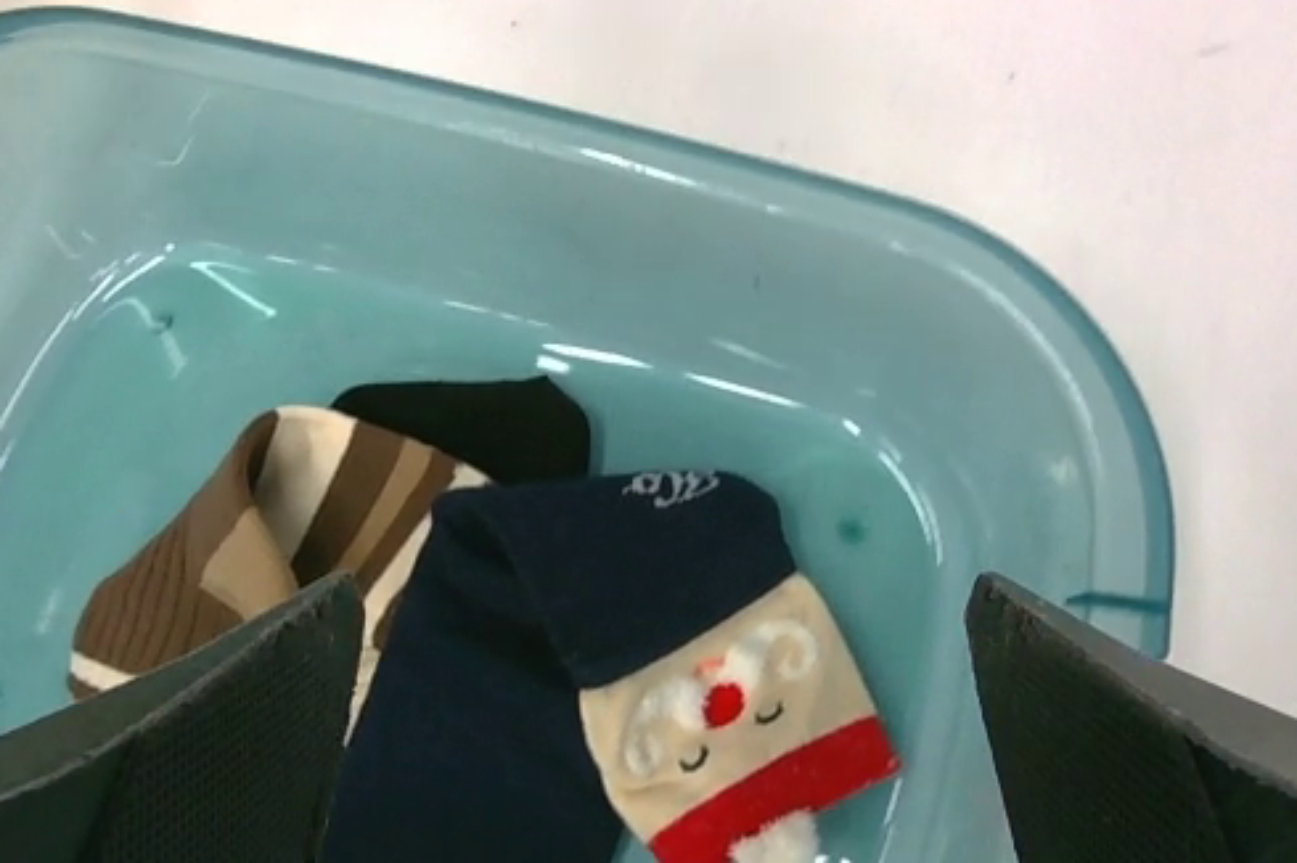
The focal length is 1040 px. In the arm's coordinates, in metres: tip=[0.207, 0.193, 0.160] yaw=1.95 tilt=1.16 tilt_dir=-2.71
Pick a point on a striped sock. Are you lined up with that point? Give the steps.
Striped sock: pixel (228, 559)
Spot straight below the gripper: (721, 673)
Error right in the picture ~ -0.126 m
Error up in the picture ~ 0.028 m
Picture right, in the arm's axes = (cos(yaw), sin(yaw)) = (cos(1.95), sin(1.95)) = (-0.370, 0.929)
Picture up, in the arm's axes = (-sin(yaw), cos(yaw)) = (-0.929, -0.370)
Move = error right * picture right + error up * picture up = -0.126 * (-0.370, 0.929) + 0.028 * (-0.929, -0.370) = (0.021, -0.127) m
Target = tip + move = (0.207, 0.193) + (0.021, -0.127) = (0.228, 0.066) m
Distance to move = sqrt(0.021**2 + (-0.127)**2) = 0.129 m
Lined up (within 0.02 m)? 0.129 >= 0.02, so no
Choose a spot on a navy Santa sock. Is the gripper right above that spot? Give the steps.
Navy Santa sock: pixel (520, 742)
Spot straight below the gripper: (721, 673)
Error right in the picture ~ -0.051 m
Error up in the picture ~ -0.018 m
Picture right, in the arm's axes = (cos(yaw), sin(yaw)) = (cos(1.95), sin(1.95)) = (-0.370, 0.929)
Picture up, in the arm's axes = (-sin(yaw), cos(yaw)) = (-0.929, -0.370)
Move = error right * picture right + error up * picture up = -0.051 * (-0.370, 0.929) + (-0.018) * (-0.929, -0.370) = (0.036, -0.041) m
Target = tip + move = (0.207, 0.193) + (0.036, -0.041) = (0.243, 0.152) m
Distance to move = sqrt(0.036**2 + (-0.041)**2) = 0.055 m
Lined up (within 0.02 m)? 0.055 >= 0.02, so no
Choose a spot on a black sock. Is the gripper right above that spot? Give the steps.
Black sock: pixel (477, 424)
Spot straight below the gripper: (721, 673)
Error right in the picture ~ -0.070 m
Error up in the picture ~ 0.072 m
Picture right, in the arm's axes = (cos(yaw), sin(yaw)) = (cos(1.95), sin(1.95)) = (-0.370, 0.929)
Picture up, in the arm's axes = (-sin(yaw), cos(yaw)) = (-0.929, -0.370)
Move = error right * picture right + error up * picture up = -0.070 * (-0.370, 0.929) + 0.072 * (-0.929, -0.370) = (-0.041, -0.092) m
Target = tip + move = (0.207, 0.193) + (-0.041, -0.092) = (0.166, 0.101) m
Distance to move = sqrt((-0.041)**2 + (-0.092)**2) = 0.101 m
Lined up (within 0.02 m)? 0.101 >= 0.02, so no
